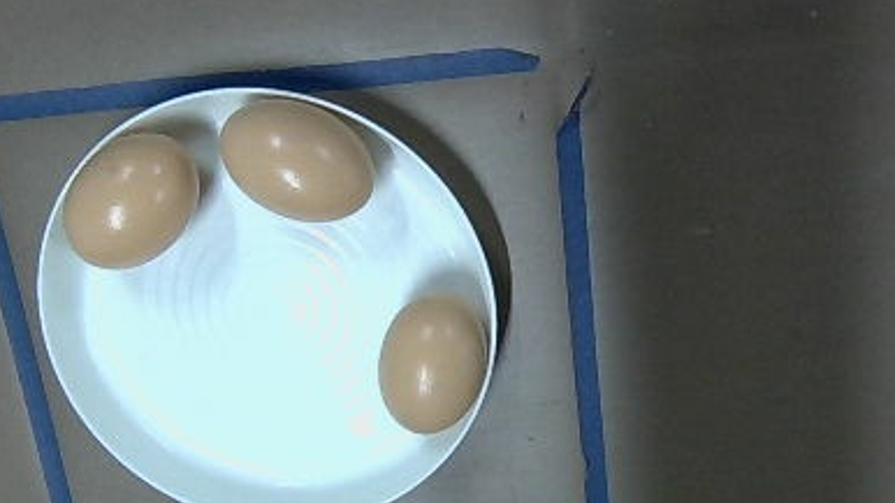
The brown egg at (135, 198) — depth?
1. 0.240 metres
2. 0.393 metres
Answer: 2
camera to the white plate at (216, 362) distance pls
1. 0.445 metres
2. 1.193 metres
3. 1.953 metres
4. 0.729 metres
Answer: 1
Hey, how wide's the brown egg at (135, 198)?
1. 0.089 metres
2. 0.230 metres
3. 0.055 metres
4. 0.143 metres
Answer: 3
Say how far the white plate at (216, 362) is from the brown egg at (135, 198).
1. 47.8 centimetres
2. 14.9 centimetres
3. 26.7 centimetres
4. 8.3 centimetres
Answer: 4
